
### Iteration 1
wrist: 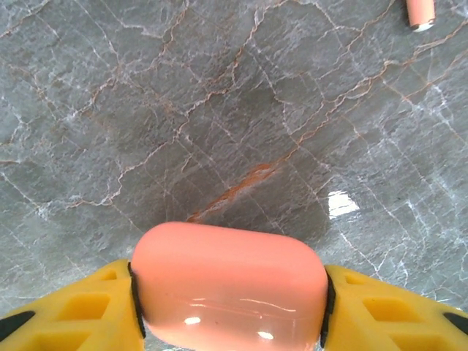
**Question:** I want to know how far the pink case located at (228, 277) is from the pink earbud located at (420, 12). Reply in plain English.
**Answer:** That's roughly 9.3 centimetres.

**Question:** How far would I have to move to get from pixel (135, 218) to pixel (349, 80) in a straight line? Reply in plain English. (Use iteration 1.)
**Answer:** Around 9.1 centimetres.

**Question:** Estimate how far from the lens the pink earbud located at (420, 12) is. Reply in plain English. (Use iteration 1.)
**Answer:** Looks like 8.2 centimetres.


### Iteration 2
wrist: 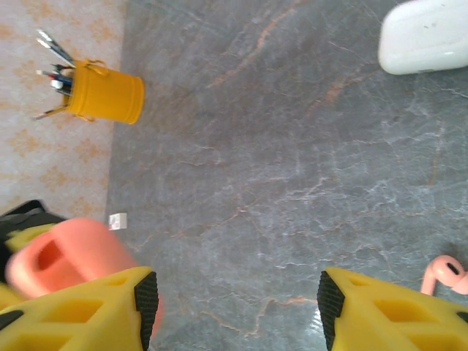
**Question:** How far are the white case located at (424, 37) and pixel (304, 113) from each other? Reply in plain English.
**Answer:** Looks like 10.4 centimetres.

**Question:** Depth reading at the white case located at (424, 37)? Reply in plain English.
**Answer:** The white case located at (424, 37) sits about 16.7 centimetres away.

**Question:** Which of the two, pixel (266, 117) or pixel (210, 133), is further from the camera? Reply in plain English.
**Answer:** The more distant is pixel (210, 133).


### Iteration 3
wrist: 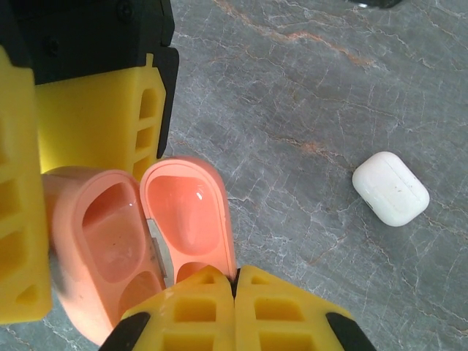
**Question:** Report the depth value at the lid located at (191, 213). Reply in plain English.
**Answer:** Around 7.7 centimetres.

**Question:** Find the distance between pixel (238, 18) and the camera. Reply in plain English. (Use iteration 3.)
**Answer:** The depth is 28.3 centimetres.

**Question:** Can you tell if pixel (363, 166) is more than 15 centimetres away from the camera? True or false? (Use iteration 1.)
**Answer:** false

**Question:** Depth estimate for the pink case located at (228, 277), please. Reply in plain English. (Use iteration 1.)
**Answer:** 7.6 centimetres.

